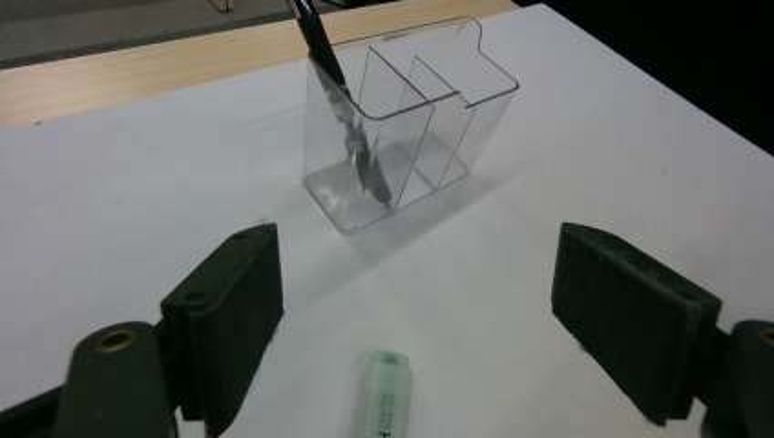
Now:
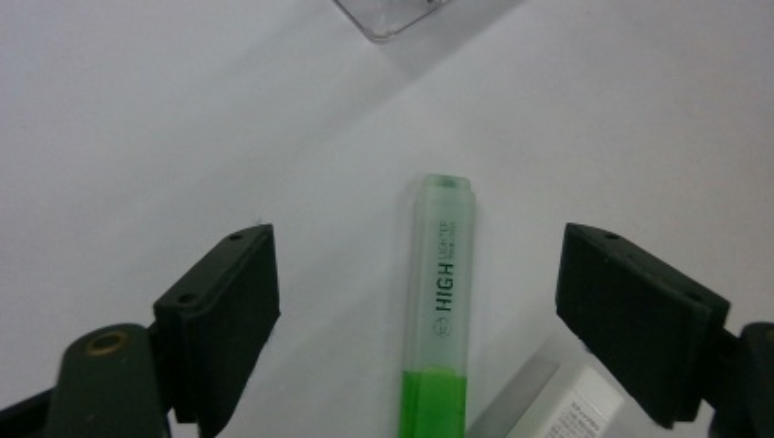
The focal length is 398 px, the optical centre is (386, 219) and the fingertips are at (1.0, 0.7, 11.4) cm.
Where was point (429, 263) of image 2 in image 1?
[371, 430]
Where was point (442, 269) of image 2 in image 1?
[381, 436]
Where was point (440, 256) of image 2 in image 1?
[380, 425]
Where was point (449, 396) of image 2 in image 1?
out of view
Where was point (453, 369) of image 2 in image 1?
out of view
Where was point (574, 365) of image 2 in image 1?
out of view
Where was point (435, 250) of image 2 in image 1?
[376, 419]
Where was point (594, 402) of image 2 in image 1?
out of view
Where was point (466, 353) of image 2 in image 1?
out of view
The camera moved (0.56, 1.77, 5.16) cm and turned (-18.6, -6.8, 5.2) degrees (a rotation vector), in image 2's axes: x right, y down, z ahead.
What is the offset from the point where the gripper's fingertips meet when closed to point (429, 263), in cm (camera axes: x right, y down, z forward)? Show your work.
In image 1: (371, 430)
Lens distortion: small, but the shift is too small to rely on once the turn is undone
Estimated depth ≈ 15.8 cm
Right of the camera = (x - centre x) × depth / focal length = (429 - 386) × 15.8 / 398 = 1.7 cm
Down from the camera = (y - centre y) × depth / focal length = (263 - 219) × 15.8 / 398 = 1.7 cm
Offset = (right, down, depth) - fingertips = (1.7, 1.7, 15.8) - (1.0, 0.7, 11.4) = (0.7, 1.0, 4.4) cm
If I closed now, would that point be between the fingertips? no
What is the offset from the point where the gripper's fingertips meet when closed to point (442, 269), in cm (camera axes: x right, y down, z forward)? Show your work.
In image 1: (381, 436)
Lens distortion: small, but the shift is too small to rely on once the turn is undone
Estimated depth ≈ 15.8 cm
Right of the camera = (x - centre x) × depth / focal length = (442 - 386) × 15.8 / 398 = 2.2 cm
Down from the camera = (y - centre y) × depth / focal length = (269 - 219) × 15.8 / 398 = 2.0 cm
Offset = (right, down, depth) - fingertips = (2.2, 2.0, 15.8) - (1.0, 0.7, 11.4) = (1.2, 1.3, 4.4) cm
If I closed now, would that point be between the fingertips? no
